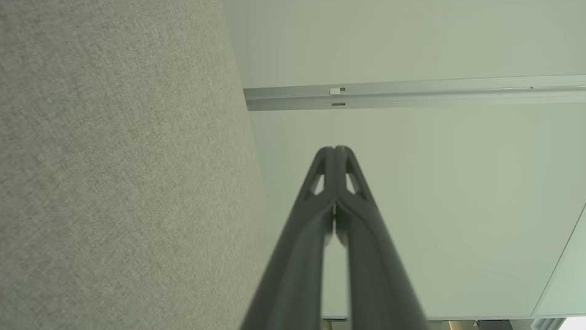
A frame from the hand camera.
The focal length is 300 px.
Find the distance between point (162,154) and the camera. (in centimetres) The depth is 23.4 cm.
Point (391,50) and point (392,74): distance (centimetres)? About 5.8 cm apart.
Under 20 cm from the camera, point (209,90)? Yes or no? no
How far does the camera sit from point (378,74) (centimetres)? 67.3 cm or so.
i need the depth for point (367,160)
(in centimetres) Close to 82.8 cm.
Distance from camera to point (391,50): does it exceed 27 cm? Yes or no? yes
